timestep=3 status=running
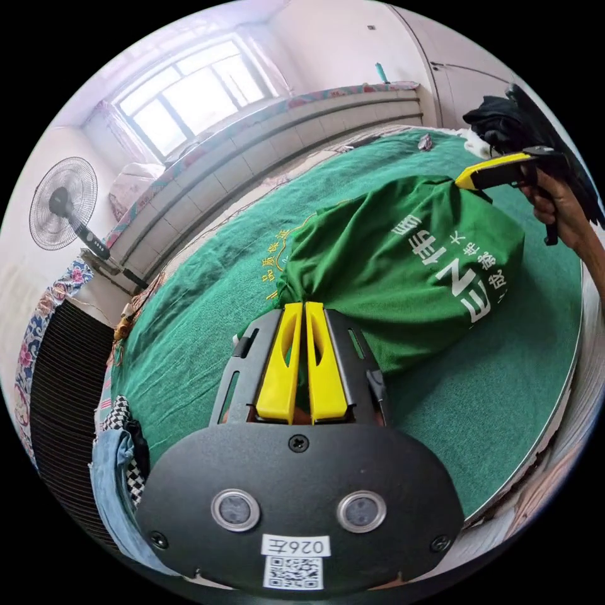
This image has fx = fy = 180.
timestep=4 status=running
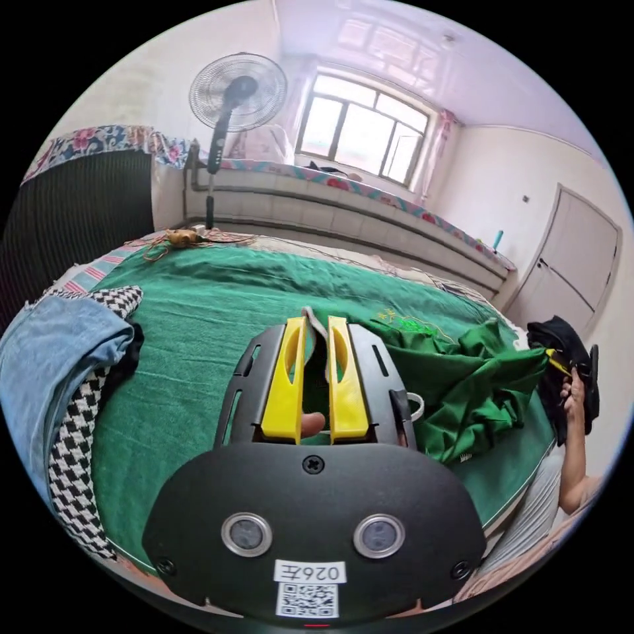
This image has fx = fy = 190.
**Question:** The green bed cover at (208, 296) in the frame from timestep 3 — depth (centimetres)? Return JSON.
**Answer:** {"value_cm": 38.9}

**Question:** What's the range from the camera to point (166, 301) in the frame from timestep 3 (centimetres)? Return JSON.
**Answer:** {"value_cm": 44.1}

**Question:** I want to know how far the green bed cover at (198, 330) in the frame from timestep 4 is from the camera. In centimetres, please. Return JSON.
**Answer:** {"value_cm": 31.8}

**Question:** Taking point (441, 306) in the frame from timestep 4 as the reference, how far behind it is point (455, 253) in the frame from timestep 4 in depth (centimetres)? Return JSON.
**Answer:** {"value_cm": 94.1}

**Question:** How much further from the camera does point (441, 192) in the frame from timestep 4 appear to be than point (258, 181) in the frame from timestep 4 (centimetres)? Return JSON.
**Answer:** {"value_cm": 166.3}

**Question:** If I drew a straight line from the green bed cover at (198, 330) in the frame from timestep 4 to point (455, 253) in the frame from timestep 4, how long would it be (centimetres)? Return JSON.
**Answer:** {"value_cm": 224.4}

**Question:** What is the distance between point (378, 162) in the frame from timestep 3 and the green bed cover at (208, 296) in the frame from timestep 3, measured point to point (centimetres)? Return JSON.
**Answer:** {"value_cm": 62.0}

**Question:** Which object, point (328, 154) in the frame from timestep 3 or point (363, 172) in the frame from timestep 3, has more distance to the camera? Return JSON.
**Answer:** {"value": "point (328, 154) in the frame from timestep 3"}

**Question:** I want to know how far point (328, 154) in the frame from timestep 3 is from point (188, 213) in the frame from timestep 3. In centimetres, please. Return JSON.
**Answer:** {"value_cm": 107.6}

